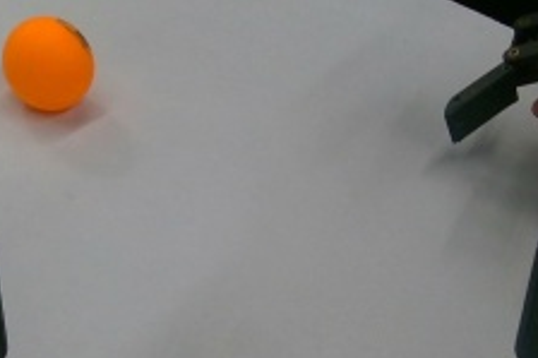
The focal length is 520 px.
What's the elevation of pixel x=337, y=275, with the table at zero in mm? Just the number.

0

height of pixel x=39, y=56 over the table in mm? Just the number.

31

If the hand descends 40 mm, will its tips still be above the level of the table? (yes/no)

Yes

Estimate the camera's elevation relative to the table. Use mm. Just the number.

162

